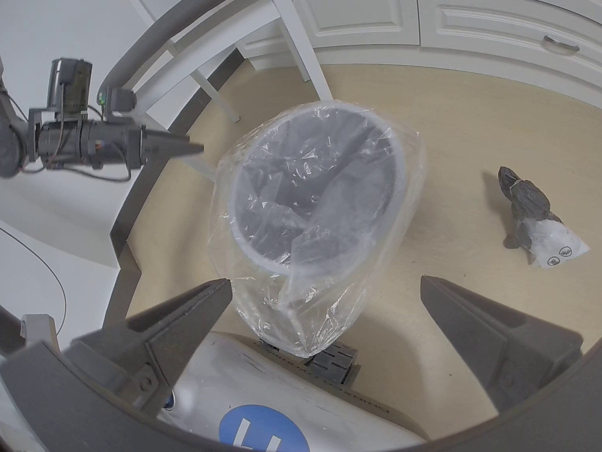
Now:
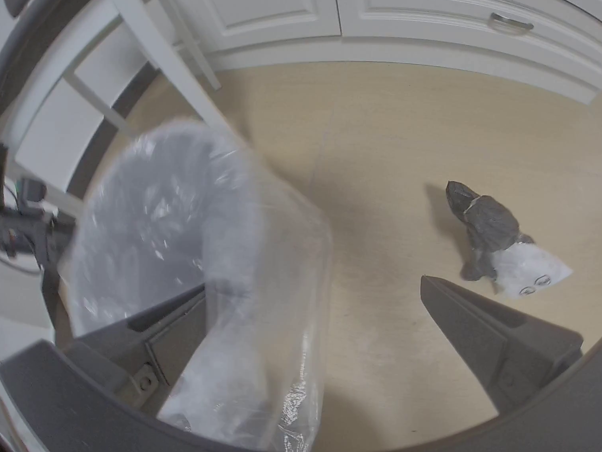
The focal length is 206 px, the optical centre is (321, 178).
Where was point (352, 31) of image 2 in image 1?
[429, 42]
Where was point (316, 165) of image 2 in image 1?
hidden
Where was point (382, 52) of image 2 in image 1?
[453, 62]
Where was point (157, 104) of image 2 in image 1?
[247, 88]
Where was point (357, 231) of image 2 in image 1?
[428, 200]
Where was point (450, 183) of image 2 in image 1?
[501, 168]
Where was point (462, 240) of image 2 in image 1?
[507, 217]
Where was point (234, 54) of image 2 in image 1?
[323, 52]
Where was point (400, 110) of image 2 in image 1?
[466, 112]
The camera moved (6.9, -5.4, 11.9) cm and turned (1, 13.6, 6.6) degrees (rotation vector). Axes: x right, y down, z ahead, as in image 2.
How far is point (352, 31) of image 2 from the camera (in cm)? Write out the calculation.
In image 1: (429, 42)
Lens distortion: too large to triangulate
Estimated depth ~ 43.9 cm
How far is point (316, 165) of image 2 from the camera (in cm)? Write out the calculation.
In image 1: hidden, so can't triangulate
Estimated depth ~ 40.2 cm
